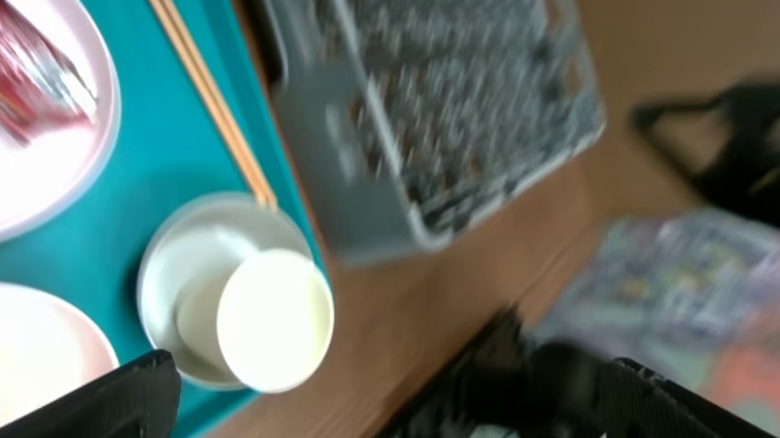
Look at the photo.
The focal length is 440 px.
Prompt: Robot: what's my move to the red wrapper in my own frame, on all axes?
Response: left by 0.207 metres / up by 0.038 metres / forward by 0.181 metres

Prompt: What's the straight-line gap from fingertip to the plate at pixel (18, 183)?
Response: approx. 0.257 metres

